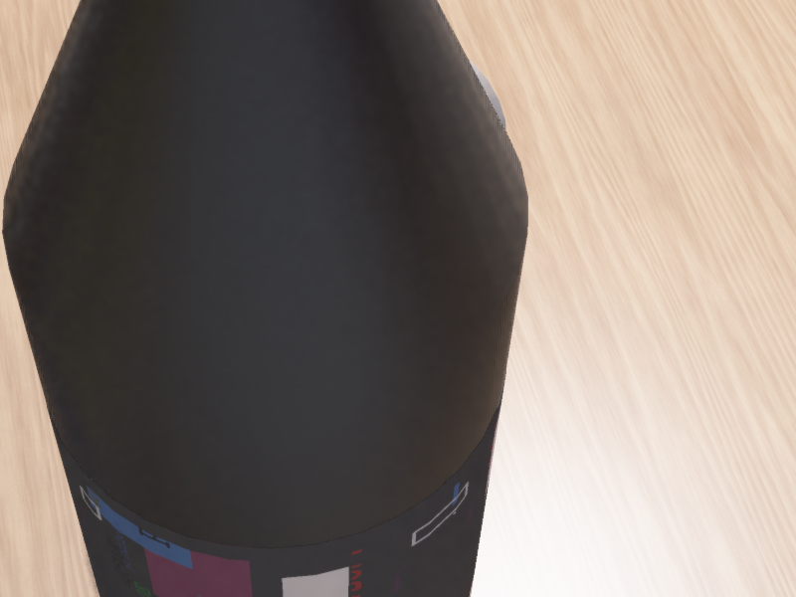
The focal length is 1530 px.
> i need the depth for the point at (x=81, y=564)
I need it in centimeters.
39.1 centimeters
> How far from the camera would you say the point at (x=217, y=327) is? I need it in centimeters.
19.3 centimeters
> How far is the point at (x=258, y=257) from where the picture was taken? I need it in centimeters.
18.8 centimeters
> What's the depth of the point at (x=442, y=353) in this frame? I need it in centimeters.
20.5 centimeters
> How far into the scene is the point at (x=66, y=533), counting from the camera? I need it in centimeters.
39.6 centimeters
